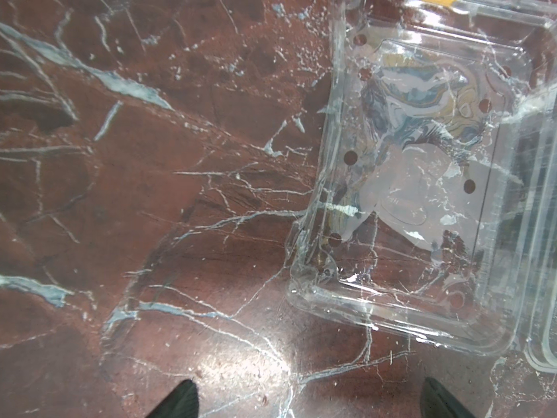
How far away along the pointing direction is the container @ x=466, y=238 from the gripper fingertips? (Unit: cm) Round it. 11
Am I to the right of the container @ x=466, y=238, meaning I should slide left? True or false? False.
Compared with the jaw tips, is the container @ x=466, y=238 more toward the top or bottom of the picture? Top.
